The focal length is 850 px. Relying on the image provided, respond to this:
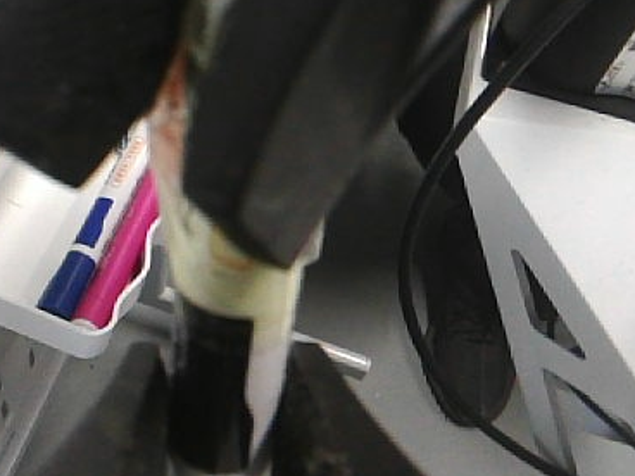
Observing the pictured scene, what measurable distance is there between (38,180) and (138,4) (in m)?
0.351

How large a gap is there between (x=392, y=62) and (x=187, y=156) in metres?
0.020

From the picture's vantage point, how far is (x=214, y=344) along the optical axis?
9.4 cm

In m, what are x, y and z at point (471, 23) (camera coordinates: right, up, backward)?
(0.014, 0.019, -0.077)

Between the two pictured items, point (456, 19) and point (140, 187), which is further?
point (140, 187)

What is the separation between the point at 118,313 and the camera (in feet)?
1.213

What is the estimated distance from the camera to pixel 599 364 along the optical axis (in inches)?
16.50

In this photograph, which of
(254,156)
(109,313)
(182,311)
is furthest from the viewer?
(109,313)

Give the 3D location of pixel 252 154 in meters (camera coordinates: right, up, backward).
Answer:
(-0.005, 0.007, -0.071)

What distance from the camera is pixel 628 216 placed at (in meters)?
0.414

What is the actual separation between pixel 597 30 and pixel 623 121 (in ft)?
0.190

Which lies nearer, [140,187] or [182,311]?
[182,311]

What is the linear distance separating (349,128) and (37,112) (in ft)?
0.092

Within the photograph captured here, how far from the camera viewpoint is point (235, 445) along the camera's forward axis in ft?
0.347

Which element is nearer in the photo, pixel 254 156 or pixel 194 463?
pixel 254 156

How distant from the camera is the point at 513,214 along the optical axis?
1.361 ft

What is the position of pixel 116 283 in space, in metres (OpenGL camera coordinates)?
(-0.091, -0.021, -0.381)

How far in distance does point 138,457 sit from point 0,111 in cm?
4.1

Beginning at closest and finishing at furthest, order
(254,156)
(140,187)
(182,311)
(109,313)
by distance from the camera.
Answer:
(254,156), (182,311), (109,313), (140,187)

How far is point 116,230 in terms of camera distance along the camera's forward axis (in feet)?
1.311

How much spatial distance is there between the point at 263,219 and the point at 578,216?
358 millimetres

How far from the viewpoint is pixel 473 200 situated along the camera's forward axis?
43.6cm

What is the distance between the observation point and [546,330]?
43.8cm
